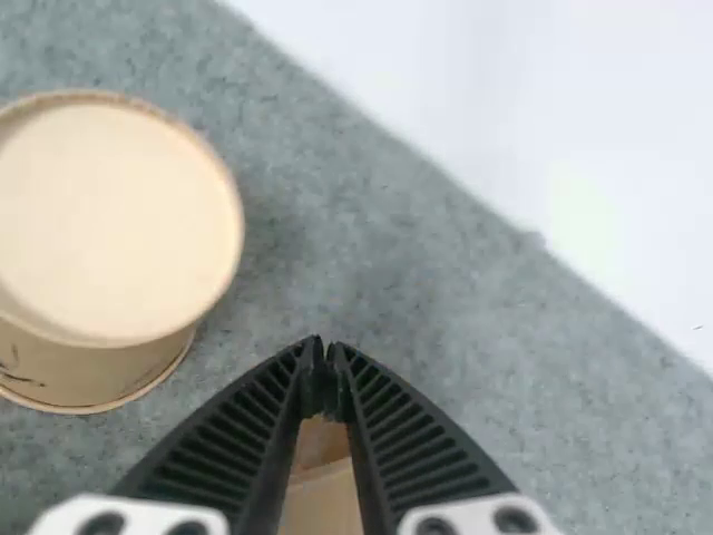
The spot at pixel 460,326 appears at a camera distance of 10.2 inches.
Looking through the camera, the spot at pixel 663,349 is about 13.2 inches away.
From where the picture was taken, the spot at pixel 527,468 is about 10.2 inches away.
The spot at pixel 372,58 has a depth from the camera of 10.2 inches.
